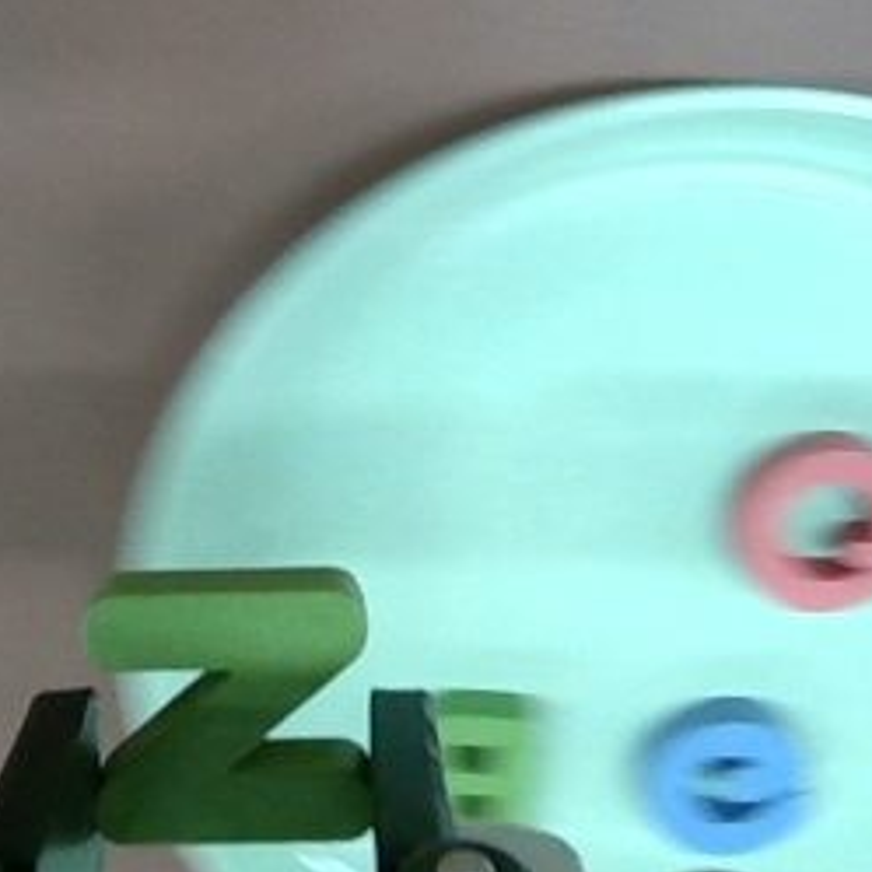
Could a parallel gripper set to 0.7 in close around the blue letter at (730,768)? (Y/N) N
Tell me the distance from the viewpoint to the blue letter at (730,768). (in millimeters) 256 mm
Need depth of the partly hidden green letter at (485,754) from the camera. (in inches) 10.3 in
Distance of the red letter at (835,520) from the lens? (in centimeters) 24.5 cm
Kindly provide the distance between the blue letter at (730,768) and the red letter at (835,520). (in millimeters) 53 mm
